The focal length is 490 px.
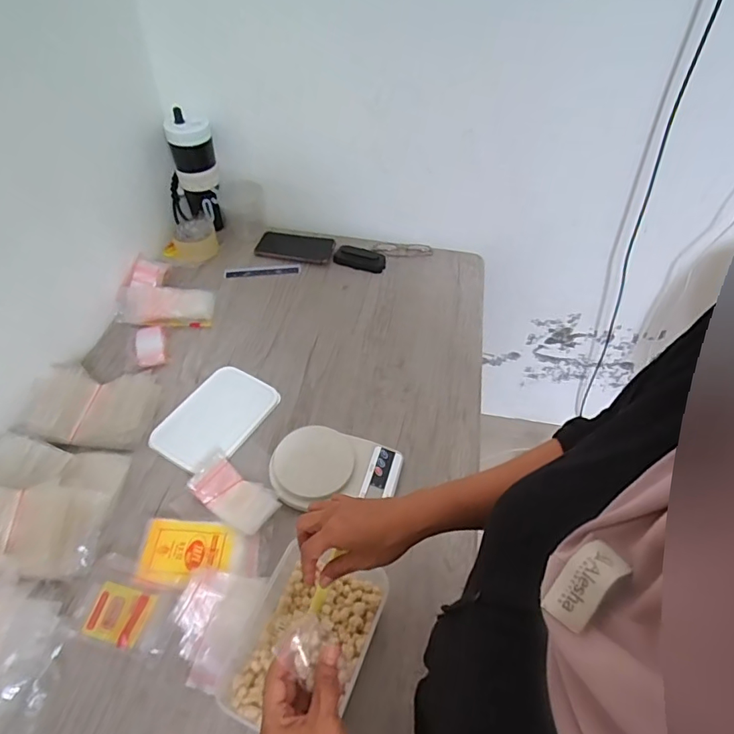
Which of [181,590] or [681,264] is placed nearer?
[181,590]

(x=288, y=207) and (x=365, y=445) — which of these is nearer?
(x=365, y=445)

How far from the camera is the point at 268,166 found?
1007 mm

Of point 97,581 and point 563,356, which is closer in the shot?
point 97,581

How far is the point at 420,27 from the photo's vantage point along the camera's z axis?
0.601 m

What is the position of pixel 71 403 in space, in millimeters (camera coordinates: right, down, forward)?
(-453, 56, 748)

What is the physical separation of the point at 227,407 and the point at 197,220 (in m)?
0.454

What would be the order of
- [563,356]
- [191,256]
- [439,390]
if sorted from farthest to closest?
1. [563,356]
2. [191,256]
3. [439,390]

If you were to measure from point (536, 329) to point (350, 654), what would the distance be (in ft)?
3.136

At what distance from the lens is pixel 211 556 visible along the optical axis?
0.617 metres

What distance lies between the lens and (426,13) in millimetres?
570

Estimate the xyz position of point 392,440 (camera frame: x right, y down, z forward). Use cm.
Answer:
(3.9, 11.5, 76.7)

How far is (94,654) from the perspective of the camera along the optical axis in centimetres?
55.3

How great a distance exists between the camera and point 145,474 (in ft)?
2.273

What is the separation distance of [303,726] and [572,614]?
11.03 inches

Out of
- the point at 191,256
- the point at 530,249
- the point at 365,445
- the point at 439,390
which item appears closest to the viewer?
the point at 365,445

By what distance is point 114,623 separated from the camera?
576 millimetres

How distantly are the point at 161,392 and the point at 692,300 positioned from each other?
1.161 meters

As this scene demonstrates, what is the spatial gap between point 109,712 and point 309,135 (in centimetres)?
89.9

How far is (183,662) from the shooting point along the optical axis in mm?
570

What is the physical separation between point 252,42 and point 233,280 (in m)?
0.403

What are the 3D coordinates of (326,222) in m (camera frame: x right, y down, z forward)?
(-0.093, -0.333, 1.125)

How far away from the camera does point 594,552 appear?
231 mm
